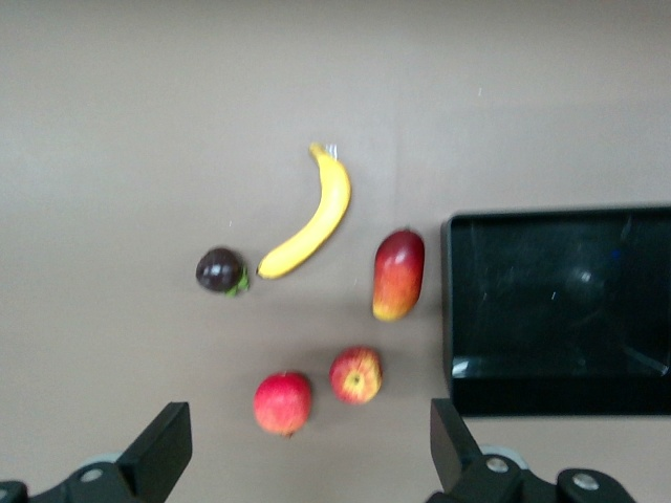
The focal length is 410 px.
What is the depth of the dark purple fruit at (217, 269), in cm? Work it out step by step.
Real size ~ 6.8 cm
Opposite edges: (199, 263), (248, 279)
Size in pixels = sqrt((248 - 199)**2 + (279 - 263)**2) = 52 px
Depth = focal length * real size / size in pixels = 410 * 6.8 / 52 = 53.6 cm
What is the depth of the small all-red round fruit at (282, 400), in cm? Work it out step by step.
Real size ~ 8.0 cm
Opposite edges: (282, 372), (282, 435)
Size in pixels = 435 - 372 = 63 px
Depth = focal length * real size / size in pixels = 410 * 8.0 / 63 = 52.1 cm
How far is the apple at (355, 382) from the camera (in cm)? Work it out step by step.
Real size ~ 7.2 cm
Opposite edges: (355, 346), (355, 403)
Size in pixels = 403 - 346 = 57 px
Depth = focal length * real size / size in pixels = 410 * 7.2 / 57 = 51.8 cm
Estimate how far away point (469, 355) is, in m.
0.557
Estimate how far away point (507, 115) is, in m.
0.522
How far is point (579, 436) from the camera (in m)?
0.558
